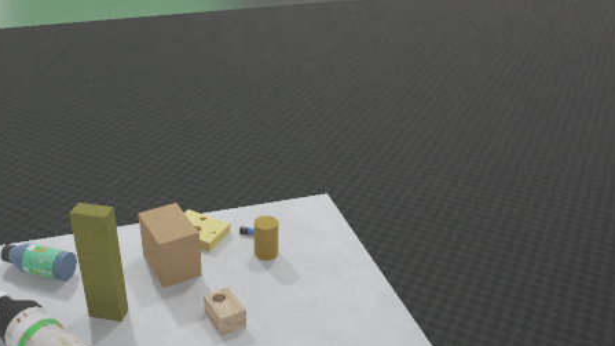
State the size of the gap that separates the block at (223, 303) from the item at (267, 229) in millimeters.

~120 millimetres.

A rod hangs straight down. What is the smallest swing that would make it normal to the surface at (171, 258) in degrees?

~90°.

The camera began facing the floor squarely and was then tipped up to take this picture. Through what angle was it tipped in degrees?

~59°.

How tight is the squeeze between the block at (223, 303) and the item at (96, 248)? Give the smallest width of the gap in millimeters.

~119 millimetres.

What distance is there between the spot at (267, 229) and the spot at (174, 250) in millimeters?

~161 millimetres.

